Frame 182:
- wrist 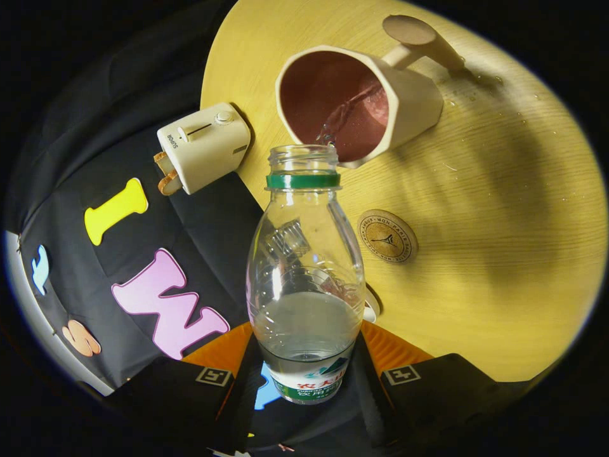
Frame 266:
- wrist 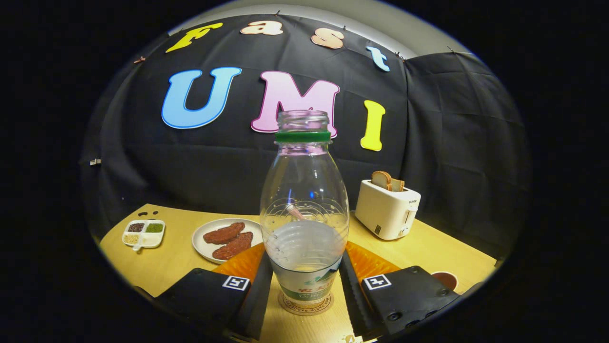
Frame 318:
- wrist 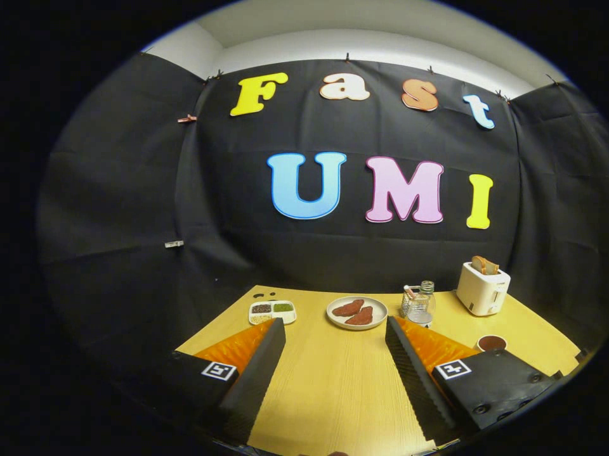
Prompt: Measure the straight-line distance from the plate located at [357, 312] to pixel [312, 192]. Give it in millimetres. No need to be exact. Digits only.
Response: 540

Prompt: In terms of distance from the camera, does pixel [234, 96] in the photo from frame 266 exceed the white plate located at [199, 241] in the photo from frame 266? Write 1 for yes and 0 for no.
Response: 1

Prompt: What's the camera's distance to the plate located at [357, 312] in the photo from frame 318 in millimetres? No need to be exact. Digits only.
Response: 618

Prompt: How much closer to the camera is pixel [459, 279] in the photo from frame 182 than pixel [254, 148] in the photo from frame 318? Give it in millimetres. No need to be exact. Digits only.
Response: 656

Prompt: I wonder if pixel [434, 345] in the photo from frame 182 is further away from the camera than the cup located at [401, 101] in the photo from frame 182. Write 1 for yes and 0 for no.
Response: 1

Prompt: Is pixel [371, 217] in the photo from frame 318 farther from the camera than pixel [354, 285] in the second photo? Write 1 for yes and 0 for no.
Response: 1

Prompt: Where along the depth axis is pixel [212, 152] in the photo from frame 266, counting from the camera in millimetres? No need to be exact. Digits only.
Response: 459

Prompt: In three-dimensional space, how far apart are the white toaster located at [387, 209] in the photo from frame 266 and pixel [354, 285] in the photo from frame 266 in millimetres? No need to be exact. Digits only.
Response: 373

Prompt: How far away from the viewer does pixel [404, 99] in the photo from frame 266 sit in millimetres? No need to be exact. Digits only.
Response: 841

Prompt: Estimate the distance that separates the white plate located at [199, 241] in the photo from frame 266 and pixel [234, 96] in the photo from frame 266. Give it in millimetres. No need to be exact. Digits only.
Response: 541

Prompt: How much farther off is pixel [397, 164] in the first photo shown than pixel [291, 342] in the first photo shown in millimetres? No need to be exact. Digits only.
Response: 102

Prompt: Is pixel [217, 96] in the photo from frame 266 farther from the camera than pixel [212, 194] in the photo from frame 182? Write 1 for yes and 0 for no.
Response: 0

